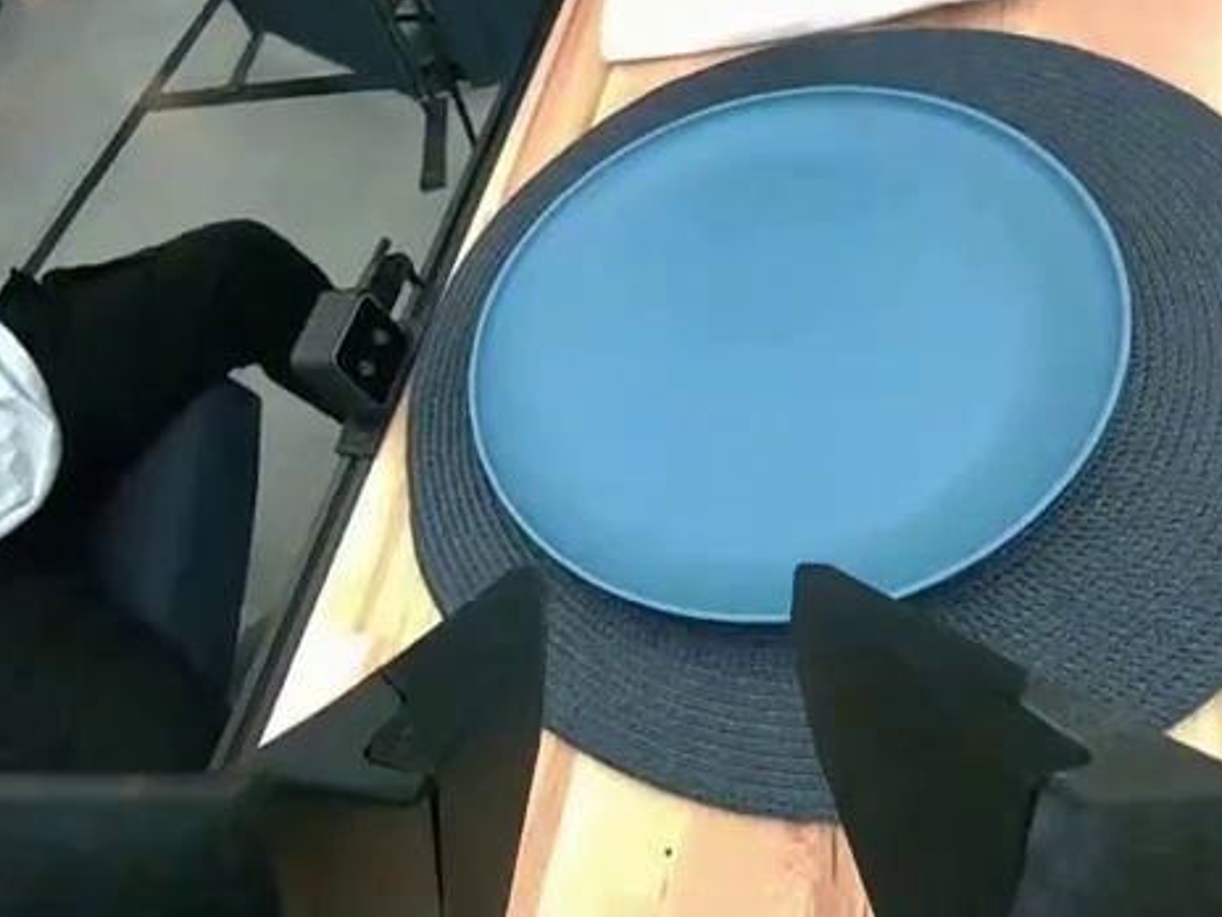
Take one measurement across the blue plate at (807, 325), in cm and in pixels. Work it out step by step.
Actual span ≈ 26.6 cm
Opposite edges: (474, 422), (1125, 281)
Span in pixels = √((1125 - 474)² + (422 - 281)²) = 666 px
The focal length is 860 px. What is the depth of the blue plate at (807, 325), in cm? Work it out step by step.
Distance from the camera = focal length × actual span / span in pixels = 860 × 26.6 / 666 = 34.3 cm
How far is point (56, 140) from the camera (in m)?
2.514
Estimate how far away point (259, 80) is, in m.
2.324
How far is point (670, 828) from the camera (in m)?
0.292
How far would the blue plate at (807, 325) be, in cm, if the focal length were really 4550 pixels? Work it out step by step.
Distance from the camera = focal length × actual span / span in pixels = 4550 × 26.6 / 666 = 181.7 cm
